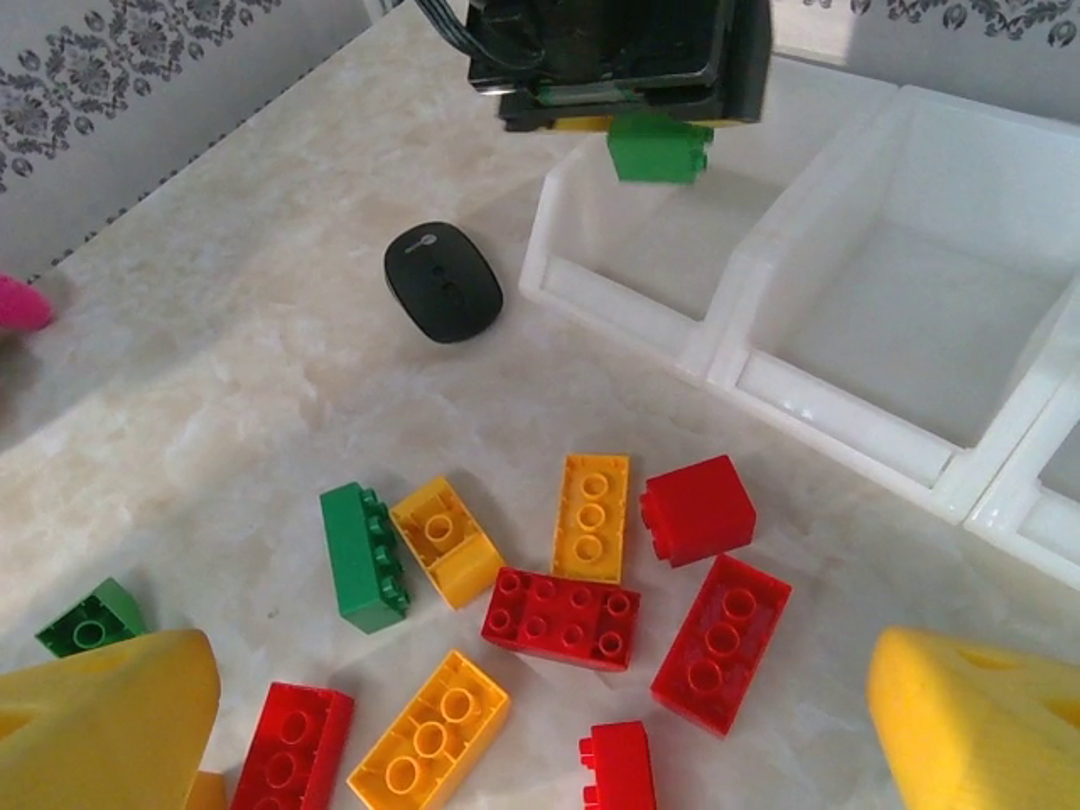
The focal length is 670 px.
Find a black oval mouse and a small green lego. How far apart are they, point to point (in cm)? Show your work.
Black oval mouse: at (441, 279), depth ≈ 39.3 cm
Small green lego: at (653, 147), depth ≈ 26.4 cm
Offset across the image ≈ 10.7 cm
Depth offset = 39.3 - 26.4 = 12.9 cm
Straight-line distance = sqrt(offset across the image^2 + depth offset^2) = sqrt(10.7^2 + 12.9^2) = 16.8 cm
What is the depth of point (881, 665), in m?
0.092
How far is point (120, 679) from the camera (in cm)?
7.5
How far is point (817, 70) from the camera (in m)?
0.350
